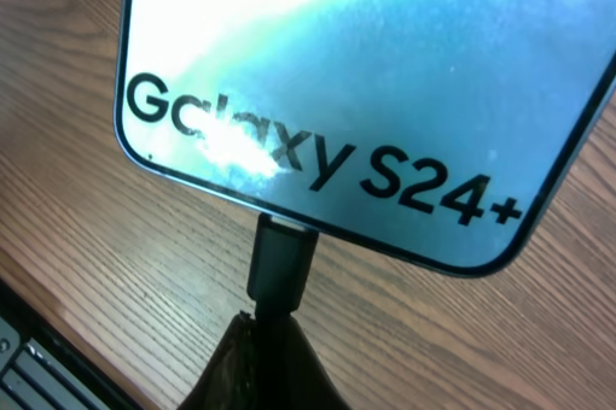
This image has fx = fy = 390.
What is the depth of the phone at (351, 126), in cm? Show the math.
True size ~ 7.9 cm
Endpoints: (115, 126), (593, 126)
Size in the image = 593 - 115 = 478 px
Distance = focal length * true size / size in the image = 390 * 7.9 / 478 = 6.4 cm
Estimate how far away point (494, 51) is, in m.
0.056
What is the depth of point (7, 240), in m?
0.299
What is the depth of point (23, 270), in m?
0.300
